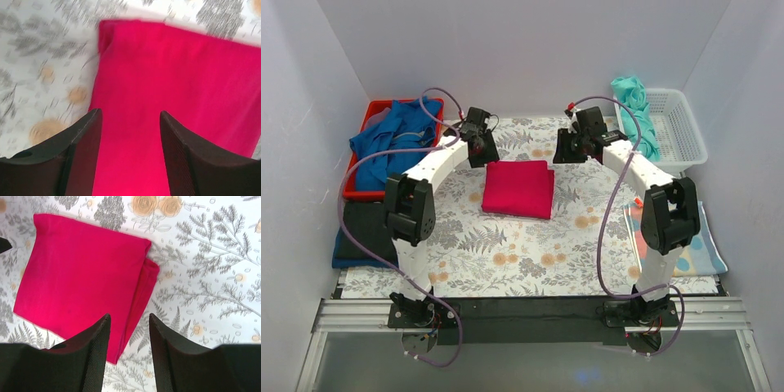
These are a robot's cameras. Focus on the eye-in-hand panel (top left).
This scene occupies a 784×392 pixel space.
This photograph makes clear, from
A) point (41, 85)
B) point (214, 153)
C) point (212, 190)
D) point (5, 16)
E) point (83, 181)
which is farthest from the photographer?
point (41, 85)

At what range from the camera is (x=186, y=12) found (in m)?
0.22

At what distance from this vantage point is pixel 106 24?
198 mm

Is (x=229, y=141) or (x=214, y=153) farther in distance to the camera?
(x=229, y=141)

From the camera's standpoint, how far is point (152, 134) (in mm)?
230

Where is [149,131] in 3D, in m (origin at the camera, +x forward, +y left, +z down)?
(0.229, -0.019, 0.035)

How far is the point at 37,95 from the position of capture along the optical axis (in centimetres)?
22.0

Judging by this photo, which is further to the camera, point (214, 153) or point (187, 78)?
point (187, 78)

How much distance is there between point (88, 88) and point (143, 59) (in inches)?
2.60

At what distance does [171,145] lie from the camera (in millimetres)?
104

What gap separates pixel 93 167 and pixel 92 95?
0.10 meters

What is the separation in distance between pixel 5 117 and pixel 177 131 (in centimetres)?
19.0

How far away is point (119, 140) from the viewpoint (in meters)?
0.22

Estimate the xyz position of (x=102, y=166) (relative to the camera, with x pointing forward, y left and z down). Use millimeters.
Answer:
(220, 28, 67)

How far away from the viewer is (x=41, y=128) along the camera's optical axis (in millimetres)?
233

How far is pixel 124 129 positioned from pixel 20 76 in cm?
11.3

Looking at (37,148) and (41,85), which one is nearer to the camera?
(37,148)

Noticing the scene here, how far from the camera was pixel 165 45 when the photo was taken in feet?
0.68

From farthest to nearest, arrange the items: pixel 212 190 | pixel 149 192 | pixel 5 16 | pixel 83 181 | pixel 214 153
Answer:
1. pixel 149 192
2. pixel 5 16
3. pixel 83 181
4. pixel 214 153
5. pixel 212 190

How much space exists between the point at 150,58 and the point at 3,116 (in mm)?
158

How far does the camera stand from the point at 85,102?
0.23 metres

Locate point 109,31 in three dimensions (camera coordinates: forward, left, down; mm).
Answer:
(195, 19, -60)

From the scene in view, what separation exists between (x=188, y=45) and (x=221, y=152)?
0.509 ft
